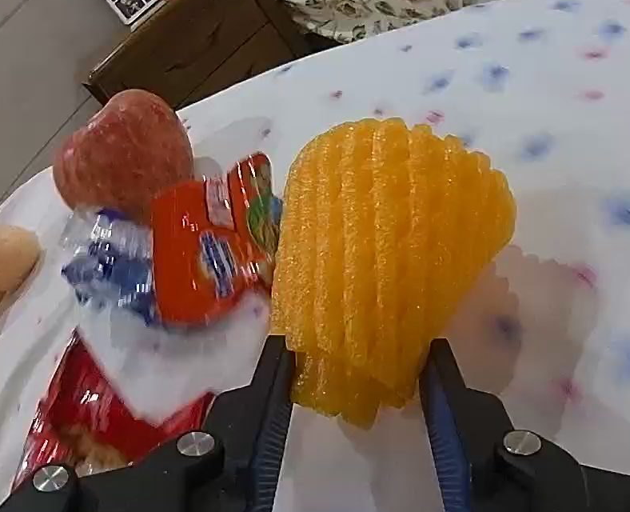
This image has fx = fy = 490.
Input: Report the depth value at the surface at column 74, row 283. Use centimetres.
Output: 24.0 centimetres.
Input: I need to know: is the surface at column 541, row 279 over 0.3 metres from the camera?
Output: No.
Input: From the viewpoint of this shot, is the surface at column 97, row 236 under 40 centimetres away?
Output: Yes.
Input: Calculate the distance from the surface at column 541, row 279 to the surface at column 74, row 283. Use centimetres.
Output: 22.1 centimetres.
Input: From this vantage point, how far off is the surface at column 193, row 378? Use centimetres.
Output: 19.7 centimetres.
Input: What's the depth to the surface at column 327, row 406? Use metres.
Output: 0.106 metres.
